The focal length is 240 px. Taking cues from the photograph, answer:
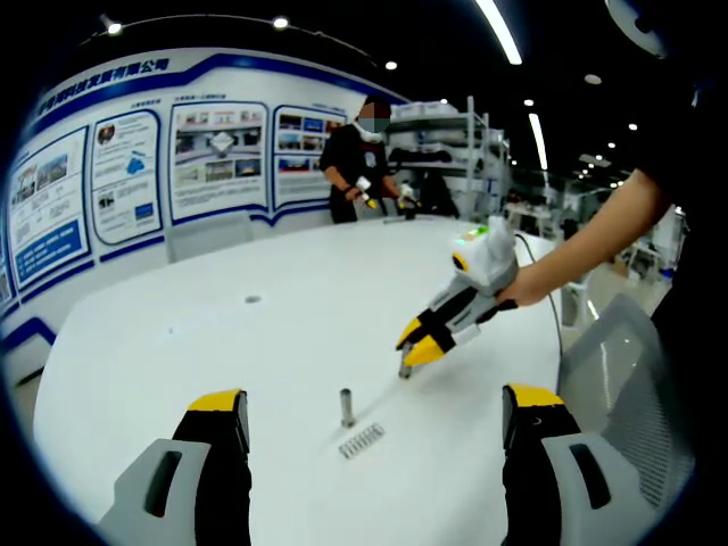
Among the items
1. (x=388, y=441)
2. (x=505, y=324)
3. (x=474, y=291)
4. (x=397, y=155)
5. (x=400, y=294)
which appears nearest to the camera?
(x=388, y=441)

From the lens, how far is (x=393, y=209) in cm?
180.9

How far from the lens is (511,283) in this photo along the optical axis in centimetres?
25.7

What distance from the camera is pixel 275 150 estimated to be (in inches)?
77.86

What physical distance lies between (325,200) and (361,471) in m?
2.72

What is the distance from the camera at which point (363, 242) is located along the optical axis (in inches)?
39.22

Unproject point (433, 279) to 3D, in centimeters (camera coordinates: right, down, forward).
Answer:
(17.2, 0.2, 64.4)

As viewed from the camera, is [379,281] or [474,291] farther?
[379,281]

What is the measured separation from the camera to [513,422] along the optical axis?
0.228 ft

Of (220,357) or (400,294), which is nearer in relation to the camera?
(220,357)

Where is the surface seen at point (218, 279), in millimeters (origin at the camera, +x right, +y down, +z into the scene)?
(-450, 2, 615)

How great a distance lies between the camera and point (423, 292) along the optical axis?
0.56 meters

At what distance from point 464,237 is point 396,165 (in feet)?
8.37

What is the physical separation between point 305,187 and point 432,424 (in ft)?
8.35

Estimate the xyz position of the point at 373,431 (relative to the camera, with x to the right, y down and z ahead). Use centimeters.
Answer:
(0.3, 17.0, 23.0)

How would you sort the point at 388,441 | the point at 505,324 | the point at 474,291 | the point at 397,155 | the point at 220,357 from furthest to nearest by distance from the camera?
1. the point at 397,155
2. the point at 505,324
3. the point at 220,357
4. the point at 474,291
5. the point at 388,441

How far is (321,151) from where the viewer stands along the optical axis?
2.37 meters

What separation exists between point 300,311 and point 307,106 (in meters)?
2.51

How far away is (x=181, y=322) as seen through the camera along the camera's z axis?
0.39m

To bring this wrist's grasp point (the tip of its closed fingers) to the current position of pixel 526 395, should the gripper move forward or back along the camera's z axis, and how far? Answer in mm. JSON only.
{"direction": "back", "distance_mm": 34}

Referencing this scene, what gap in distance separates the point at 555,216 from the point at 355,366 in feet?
18.26

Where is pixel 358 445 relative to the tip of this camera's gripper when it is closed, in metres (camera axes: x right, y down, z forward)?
(-0.016, 0.119, 0.098)

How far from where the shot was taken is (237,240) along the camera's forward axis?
3.217 ft

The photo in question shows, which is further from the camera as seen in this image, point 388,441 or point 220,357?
point 220,357

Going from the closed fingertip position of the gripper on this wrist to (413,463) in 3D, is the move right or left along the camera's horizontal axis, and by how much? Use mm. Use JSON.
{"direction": "right", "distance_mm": 40}

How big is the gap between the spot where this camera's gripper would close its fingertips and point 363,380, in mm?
210

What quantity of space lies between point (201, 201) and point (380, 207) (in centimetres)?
151.3
